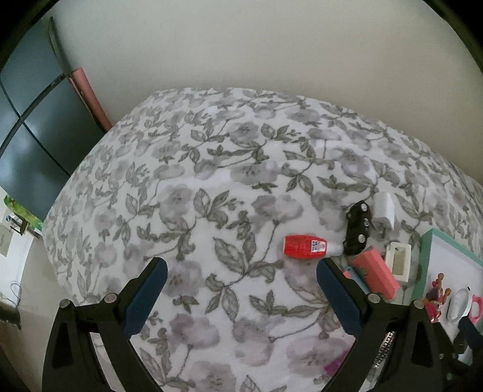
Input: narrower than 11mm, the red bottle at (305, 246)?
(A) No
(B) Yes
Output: (A)
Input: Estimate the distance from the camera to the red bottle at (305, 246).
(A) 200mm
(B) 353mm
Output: (A)
